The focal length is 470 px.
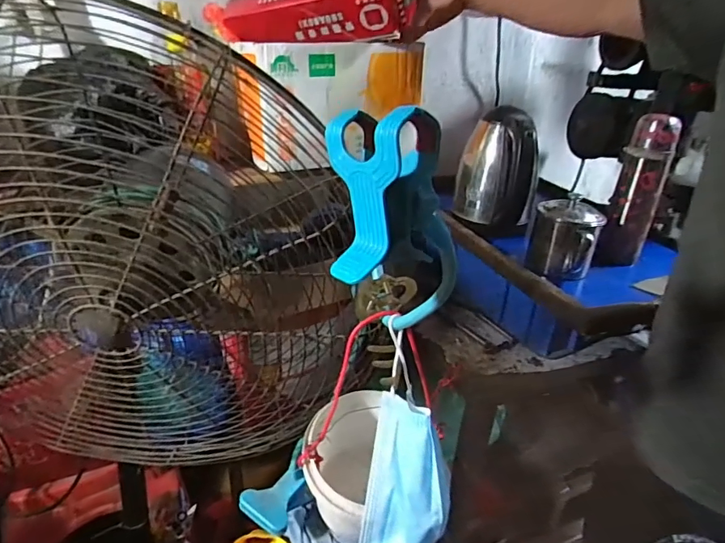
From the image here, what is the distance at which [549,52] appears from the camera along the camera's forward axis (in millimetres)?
1240

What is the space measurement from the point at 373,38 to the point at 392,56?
55 mm

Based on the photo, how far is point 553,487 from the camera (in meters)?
1.326

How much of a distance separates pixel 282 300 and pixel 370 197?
1.798 ft

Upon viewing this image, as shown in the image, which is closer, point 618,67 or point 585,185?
point 618,67

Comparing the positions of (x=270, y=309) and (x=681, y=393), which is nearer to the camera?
(x=681, y=393)

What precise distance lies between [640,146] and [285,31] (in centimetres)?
59.0

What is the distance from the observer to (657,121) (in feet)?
2.352

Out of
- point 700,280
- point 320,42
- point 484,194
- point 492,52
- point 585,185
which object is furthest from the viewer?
point 585,185

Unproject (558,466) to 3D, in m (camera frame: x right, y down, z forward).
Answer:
(0.548, 0.546, 1.309)

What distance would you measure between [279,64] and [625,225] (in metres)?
0.618

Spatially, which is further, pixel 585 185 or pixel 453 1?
pixel 585 185

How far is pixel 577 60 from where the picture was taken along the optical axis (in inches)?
50.59

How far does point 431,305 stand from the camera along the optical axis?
300 mm

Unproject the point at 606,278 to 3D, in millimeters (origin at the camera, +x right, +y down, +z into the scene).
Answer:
(441, 12, 848)

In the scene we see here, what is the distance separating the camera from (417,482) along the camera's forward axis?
1.067 feet

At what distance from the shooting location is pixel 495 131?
0.842 meters

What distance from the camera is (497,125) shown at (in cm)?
83.7

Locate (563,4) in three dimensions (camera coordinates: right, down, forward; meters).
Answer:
(0.330, -0.439, 0.769)

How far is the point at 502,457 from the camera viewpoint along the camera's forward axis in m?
1.416

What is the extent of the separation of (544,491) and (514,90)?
113.2cm

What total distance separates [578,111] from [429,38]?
1.349 feet

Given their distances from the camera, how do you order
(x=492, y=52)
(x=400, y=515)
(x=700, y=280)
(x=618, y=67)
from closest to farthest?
(x=400, y=515), (x=700, y=280), (x=618, y=67), (x=492, y=52)
